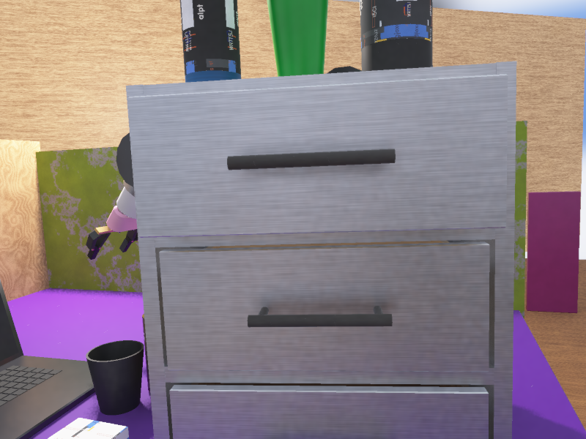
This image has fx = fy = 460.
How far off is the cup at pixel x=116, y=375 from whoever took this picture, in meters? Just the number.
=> 0.68
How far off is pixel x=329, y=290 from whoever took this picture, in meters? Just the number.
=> 0.44
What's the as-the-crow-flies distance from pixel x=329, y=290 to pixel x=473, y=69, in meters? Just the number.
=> 0.24
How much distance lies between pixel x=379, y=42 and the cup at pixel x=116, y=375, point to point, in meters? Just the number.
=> 0.58
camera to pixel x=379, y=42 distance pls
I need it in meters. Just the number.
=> 0.48
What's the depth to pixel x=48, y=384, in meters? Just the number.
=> 0.78
